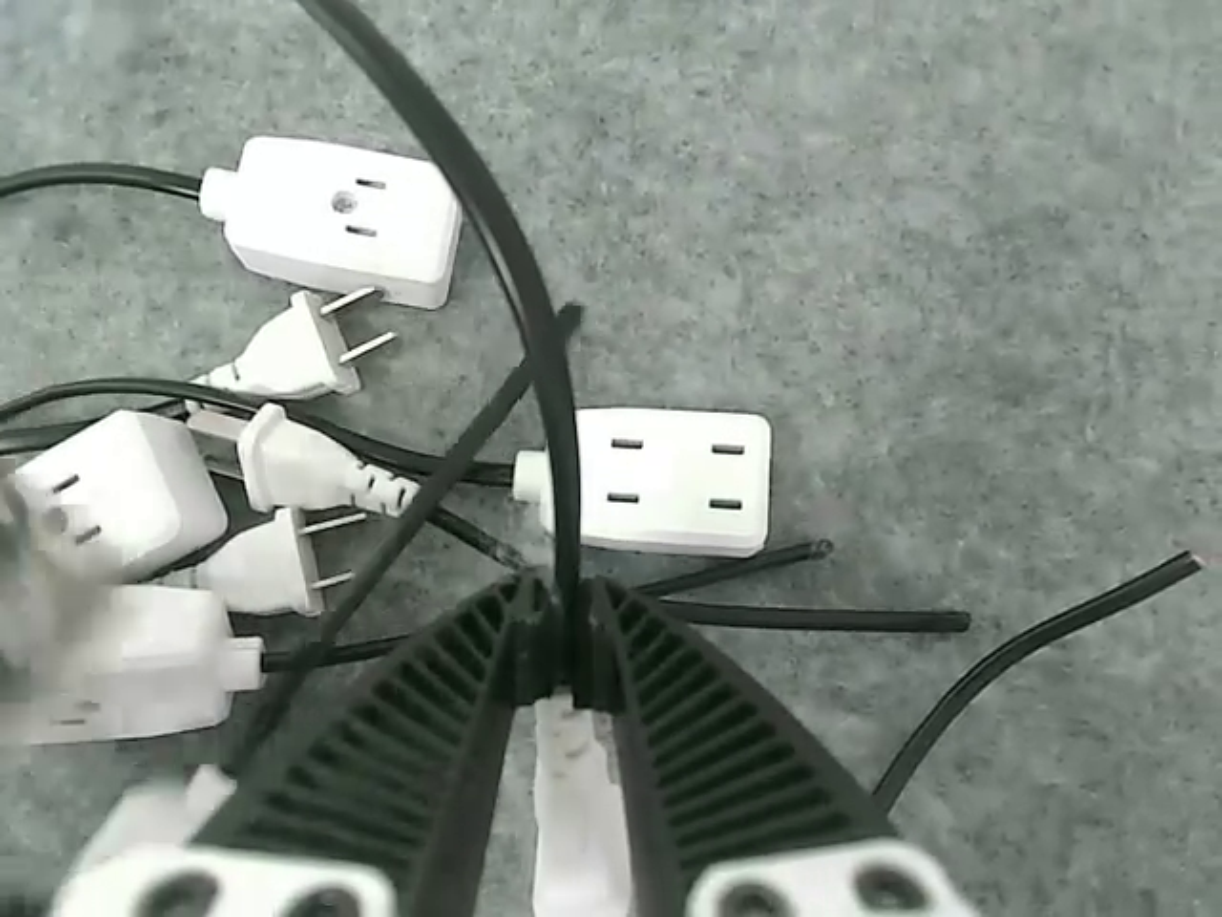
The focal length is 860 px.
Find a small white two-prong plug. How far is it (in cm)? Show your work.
Location: (298, 358)
Opposite edges: (292, 295), (298, 398)
Size in pixels = √((298 - 292)² + (398 - 295)²) = 103 px
True size ≈ 2.4 cm
Distance = focal length × true size / size in pixels = 860 × 2.4 / 103 = 20.0 cm
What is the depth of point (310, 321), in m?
0.196
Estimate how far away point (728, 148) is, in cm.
22.3
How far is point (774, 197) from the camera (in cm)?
22.0
